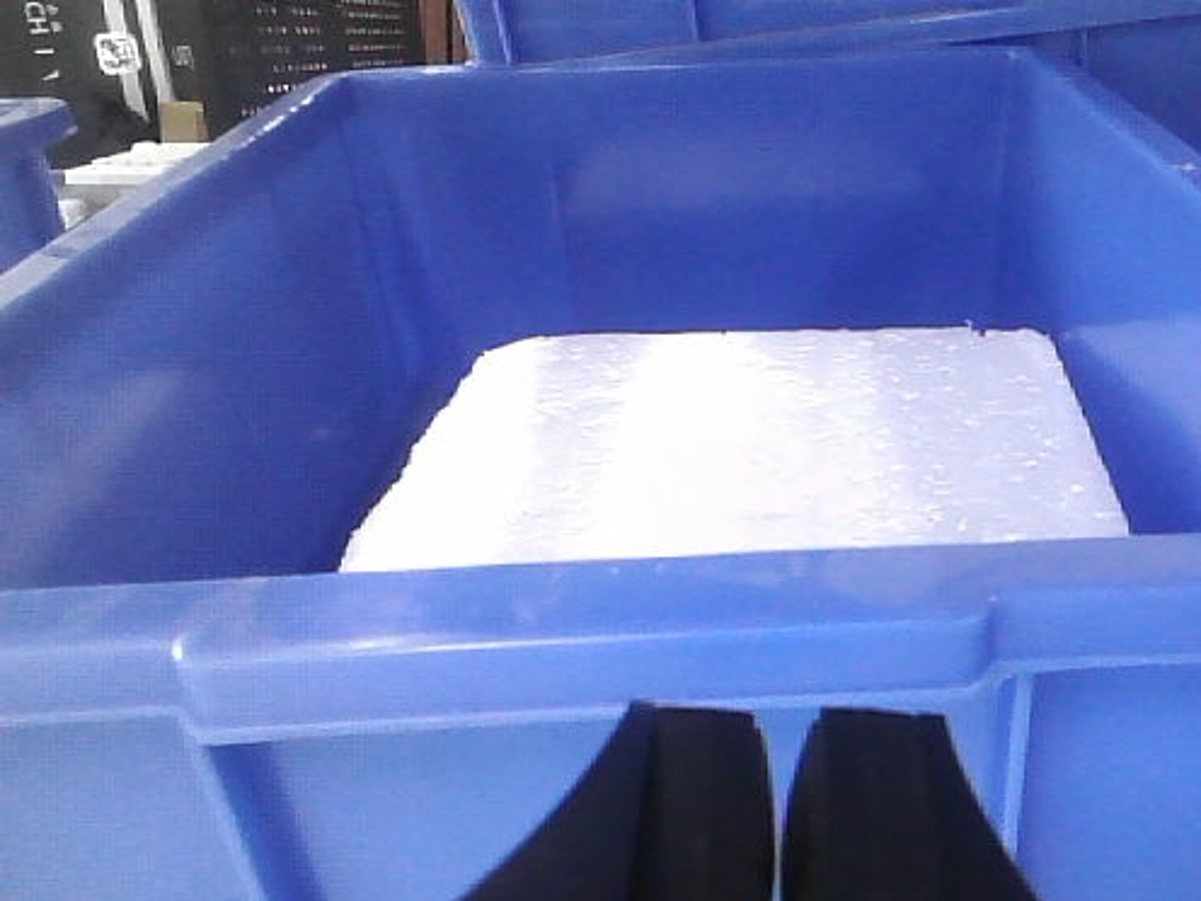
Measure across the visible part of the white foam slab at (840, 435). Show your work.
Actual size: about 24.0 cm
Edge pixels: (412, 456), (1084, 424)
Size in pixels = sqrt((1084 - 412)^2 + (456 - 424)^2) = 673 px
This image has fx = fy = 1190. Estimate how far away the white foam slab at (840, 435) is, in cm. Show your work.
Distance from the camera = focal length * actual size / size in pixels = 1190 * 24.0 / 673 = 42.4 cm
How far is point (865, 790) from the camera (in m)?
0.10
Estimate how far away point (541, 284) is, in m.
0.64
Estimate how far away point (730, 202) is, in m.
0.61
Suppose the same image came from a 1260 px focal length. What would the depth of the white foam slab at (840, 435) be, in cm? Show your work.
Distance from the camera = focal length * actual size / size in pixels = 1260 * 24.0 / 673 = 44.9 cm
